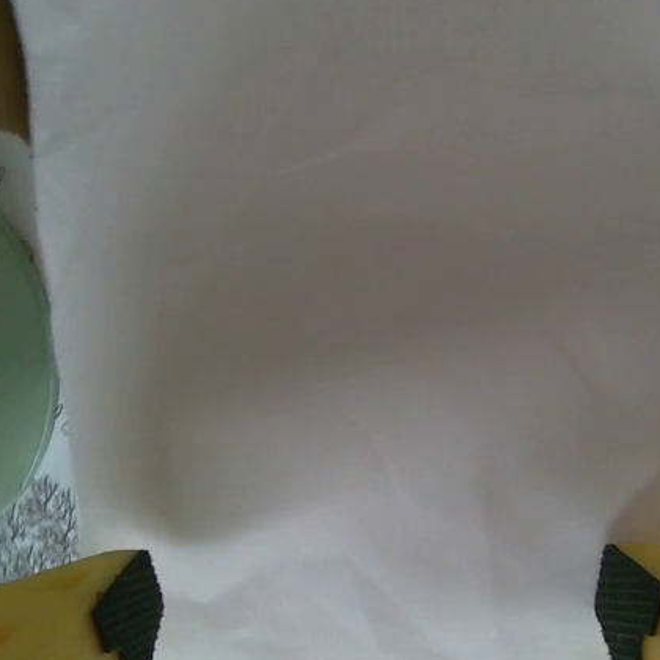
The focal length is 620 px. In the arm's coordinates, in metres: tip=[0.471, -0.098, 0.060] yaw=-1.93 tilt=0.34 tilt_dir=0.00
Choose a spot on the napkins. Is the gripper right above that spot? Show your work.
Napkins: at (399, 280)
Where the gripper would land: (382, 565)
Error right in the image ≈ 0.004 m
Error up in the image ≈ 0.044 m
Image right, in the arm's axes = (cos(yaw), sin(yaw)) = (cos(-1.93), sin(-1.93)) = (-0.352, -0.936)
Image up, in the arm's axes = (-sin(yaw), cos(yaw)) = (0.936, -0.352)
Move = error right × image right + error up × image up = 0.004 × (-0.352, -0.936) + 0.044 × (0.936, -0.352) = (0.040, -0.019) m
New position = tip + move = (0.471, -0.098) + (0.040, -0.019) = (0.511, -0.117) m
Distance to move = √(0.040² + (-0.019)²) = 0.044 m
Lined up (within 0.02 m)? 0.044 ≥ 0.02, so no
